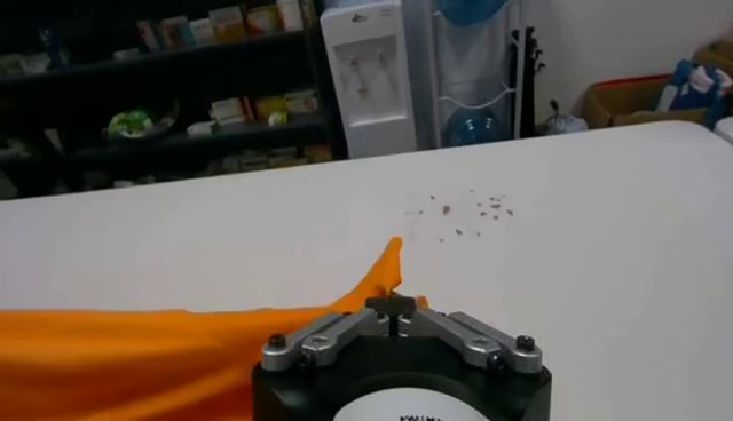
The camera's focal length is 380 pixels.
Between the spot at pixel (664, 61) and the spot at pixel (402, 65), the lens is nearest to the spot at pixel (402, 65).
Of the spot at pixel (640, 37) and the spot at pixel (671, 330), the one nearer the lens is the spot at pixel (671, 330).
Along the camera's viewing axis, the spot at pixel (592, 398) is 0.8 ft out.
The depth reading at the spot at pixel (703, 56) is 5.3 ft.
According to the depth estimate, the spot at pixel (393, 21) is 4.4 ft from the camera.
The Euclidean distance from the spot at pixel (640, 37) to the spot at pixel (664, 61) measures 0.6 ft.
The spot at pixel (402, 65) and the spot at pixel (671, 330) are 4.4 ft apart.
